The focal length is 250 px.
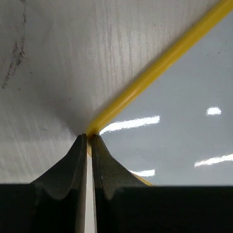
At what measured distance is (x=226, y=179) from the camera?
0.700 feet

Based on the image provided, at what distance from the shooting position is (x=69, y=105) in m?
0.136

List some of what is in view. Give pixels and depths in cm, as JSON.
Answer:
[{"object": "whiteboard", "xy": [191, 101], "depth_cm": 15.2}]

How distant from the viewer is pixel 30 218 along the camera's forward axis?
0.029m

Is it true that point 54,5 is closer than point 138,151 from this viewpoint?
Yes

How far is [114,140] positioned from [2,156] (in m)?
0.071

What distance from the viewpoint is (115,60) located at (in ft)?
0.413

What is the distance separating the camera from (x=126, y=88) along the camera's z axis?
13.8cm

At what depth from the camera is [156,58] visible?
13.1 centimetres

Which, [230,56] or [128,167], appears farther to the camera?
[128,167]

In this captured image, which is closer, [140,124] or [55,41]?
[55,41]

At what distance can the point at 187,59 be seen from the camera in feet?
0.441

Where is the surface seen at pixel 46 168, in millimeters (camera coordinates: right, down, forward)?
(-47, 35, 162)

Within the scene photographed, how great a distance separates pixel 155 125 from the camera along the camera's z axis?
158 millimetres

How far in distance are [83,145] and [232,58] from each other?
0.094 m

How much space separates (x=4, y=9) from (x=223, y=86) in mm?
125

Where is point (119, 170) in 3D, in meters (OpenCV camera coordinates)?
(0.001, 0.020, 0.091)

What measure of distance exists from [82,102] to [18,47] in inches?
1.75
